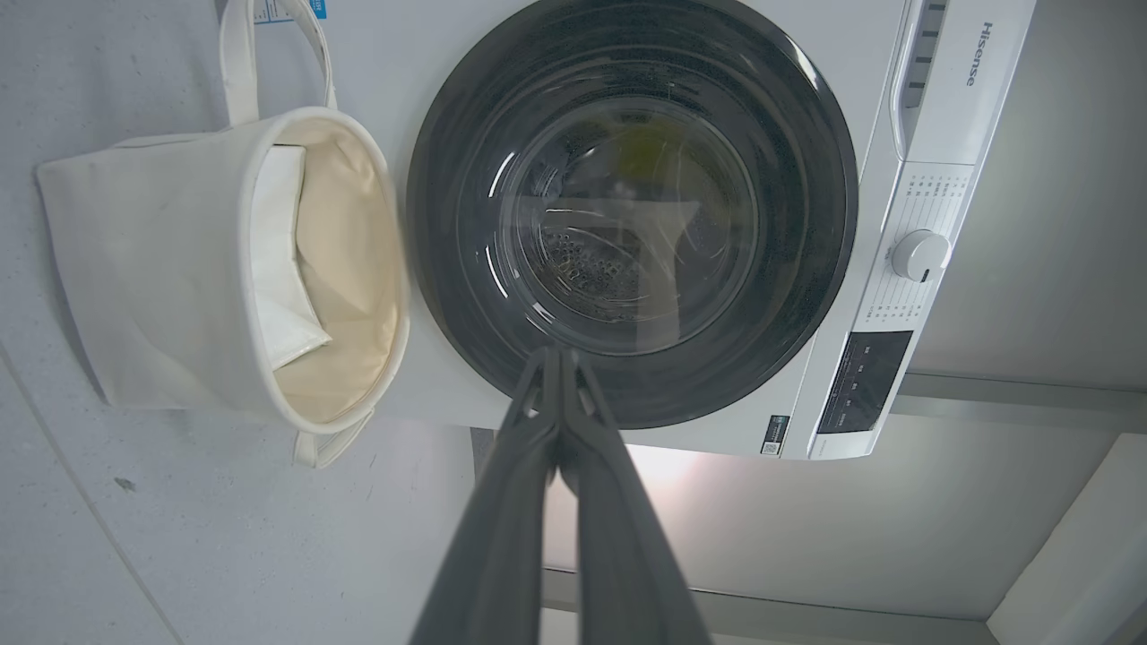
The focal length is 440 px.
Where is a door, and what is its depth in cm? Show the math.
Location: (627, 54)
Edges: (408, 214), (856, 214)
Apparent size = 856 - 408 = 448 px
True size ≈ 47.2 cm
Distance from the camera = focal length × true size / apparent size = 440 × 47.2 / 448 = 46.4 cm
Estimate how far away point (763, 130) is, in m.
0.439
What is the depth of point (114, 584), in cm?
40.7
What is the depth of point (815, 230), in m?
0.455
